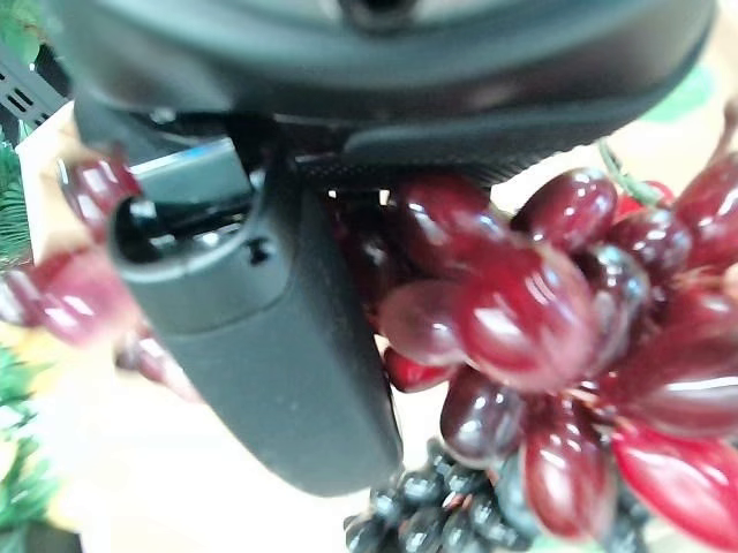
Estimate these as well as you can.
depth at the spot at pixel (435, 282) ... 0.071 m.
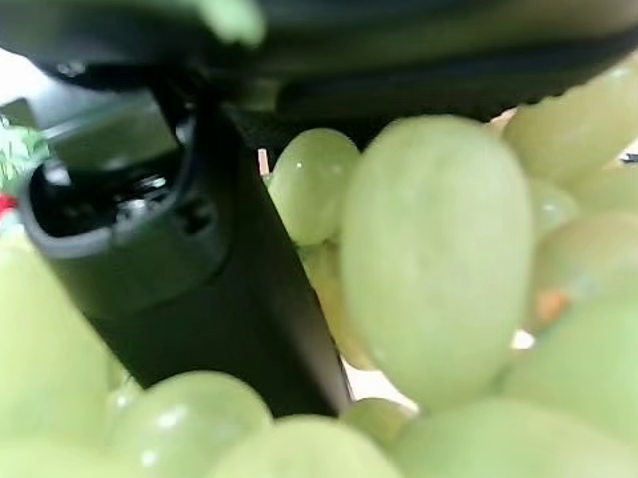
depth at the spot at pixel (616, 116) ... 0.079 m.
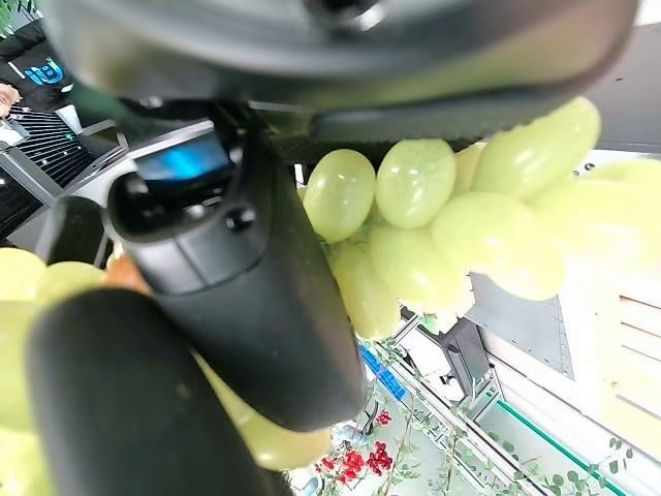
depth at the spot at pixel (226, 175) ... 0.054 m.
